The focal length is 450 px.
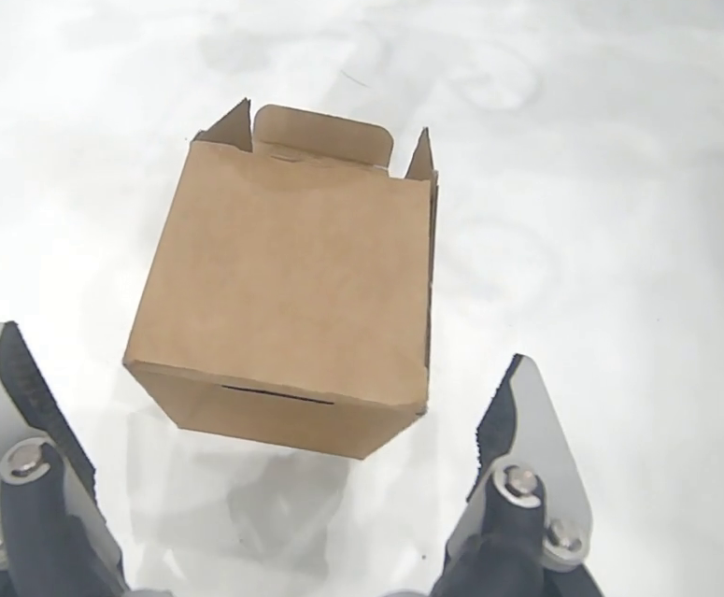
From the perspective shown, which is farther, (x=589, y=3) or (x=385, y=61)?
(x=589, y=3)

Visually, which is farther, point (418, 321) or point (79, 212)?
point (79, 212)

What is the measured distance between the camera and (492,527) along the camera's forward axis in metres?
0.079

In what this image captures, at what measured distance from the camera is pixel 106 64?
267 millimetres

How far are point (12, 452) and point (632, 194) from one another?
334 millimetres

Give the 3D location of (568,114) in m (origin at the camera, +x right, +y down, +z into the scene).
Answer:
(0.134, -0.120, 0.324)

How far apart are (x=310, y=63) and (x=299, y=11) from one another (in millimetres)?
56

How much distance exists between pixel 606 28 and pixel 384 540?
41.1cm

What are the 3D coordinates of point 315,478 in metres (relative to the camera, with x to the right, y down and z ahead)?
(-0.019, 0.074, 0.179)

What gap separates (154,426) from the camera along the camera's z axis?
17.4cm

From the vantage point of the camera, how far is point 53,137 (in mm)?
234

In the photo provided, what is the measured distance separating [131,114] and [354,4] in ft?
0.613

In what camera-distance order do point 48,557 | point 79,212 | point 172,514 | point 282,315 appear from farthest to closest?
point 79,212, point 172,514, point 282,315, point 48,557

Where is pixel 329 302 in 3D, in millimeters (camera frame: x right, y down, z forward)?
(-8, 1, 111)

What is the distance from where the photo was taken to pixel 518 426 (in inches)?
3.99

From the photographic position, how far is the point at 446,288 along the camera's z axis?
239 millimetres

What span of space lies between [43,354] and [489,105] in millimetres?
300

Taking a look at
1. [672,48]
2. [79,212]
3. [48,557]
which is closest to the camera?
[48,557]

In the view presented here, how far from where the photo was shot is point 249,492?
6.70 inches

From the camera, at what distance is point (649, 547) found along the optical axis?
0.644 ft

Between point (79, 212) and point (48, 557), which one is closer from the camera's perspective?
point (48, 557)

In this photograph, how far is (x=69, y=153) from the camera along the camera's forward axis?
9.10 inches

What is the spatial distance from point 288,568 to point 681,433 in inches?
7.63
